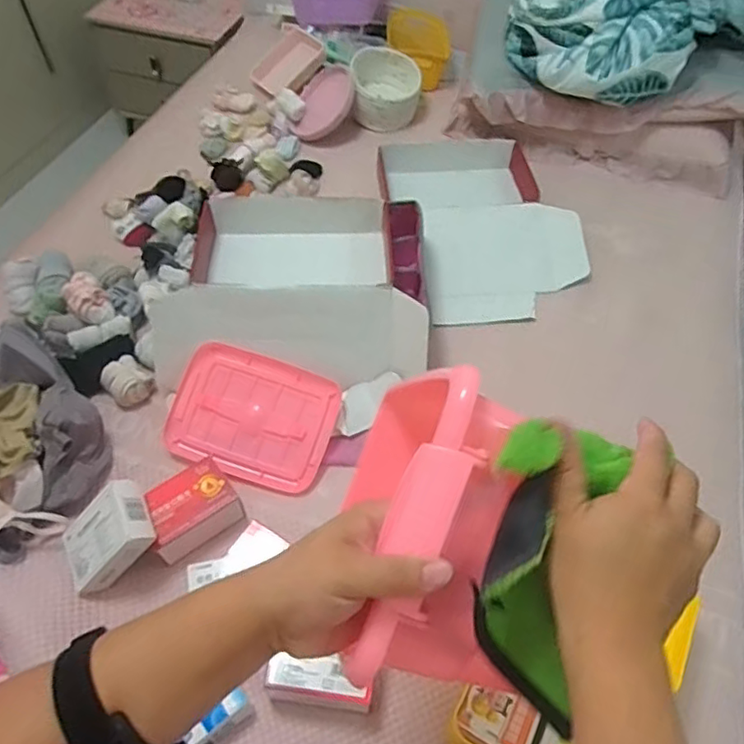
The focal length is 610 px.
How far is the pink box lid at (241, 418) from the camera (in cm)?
102.5
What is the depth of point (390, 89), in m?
1.546
